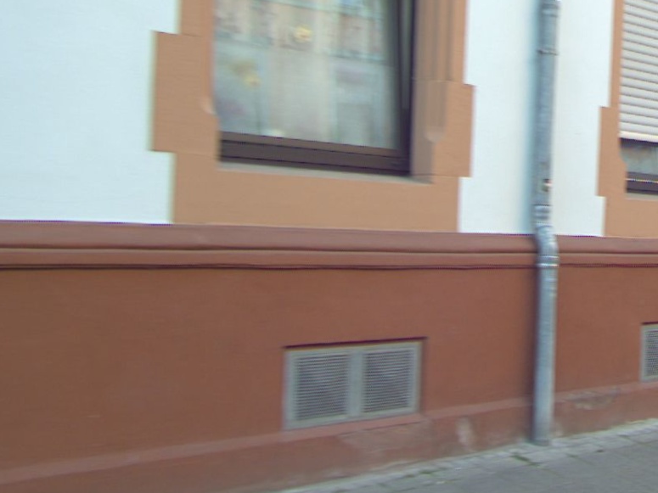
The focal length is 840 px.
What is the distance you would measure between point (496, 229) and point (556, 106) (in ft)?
2.85

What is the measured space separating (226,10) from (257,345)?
1.70 meters

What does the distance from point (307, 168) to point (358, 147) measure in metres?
0.53

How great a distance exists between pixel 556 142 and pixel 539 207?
0.46m

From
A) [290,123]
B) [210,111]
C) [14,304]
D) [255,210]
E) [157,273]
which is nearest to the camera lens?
[14,304]

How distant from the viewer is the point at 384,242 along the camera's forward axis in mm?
4354

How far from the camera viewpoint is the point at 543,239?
4819 millimetres

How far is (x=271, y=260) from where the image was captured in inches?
159

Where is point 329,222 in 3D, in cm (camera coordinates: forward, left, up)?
(429, -1, 11)

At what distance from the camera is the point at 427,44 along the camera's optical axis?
180 inches

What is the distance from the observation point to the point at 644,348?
5502mm

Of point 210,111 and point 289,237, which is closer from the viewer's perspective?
point 289,237

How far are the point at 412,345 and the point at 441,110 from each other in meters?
1.25

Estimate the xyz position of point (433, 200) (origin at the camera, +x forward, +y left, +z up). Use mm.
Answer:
(4587, -578, 244)

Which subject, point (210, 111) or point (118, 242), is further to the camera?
point (210, 111)

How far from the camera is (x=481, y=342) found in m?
4.71

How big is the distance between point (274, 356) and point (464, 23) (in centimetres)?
206

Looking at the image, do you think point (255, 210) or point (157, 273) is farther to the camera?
point (255, 210)

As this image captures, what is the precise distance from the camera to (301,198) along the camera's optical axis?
4213mm

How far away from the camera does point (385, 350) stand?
14.5ft

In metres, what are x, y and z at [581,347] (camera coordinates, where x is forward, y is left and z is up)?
(5.11, -1.59, -0.62)

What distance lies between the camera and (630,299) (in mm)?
5303

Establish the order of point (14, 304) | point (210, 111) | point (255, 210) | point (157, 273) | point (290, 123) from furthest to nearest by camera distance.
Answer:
point (290, 123)
point (210, 111)
point (255, 210)
point (157, 273)
point (14, 304)
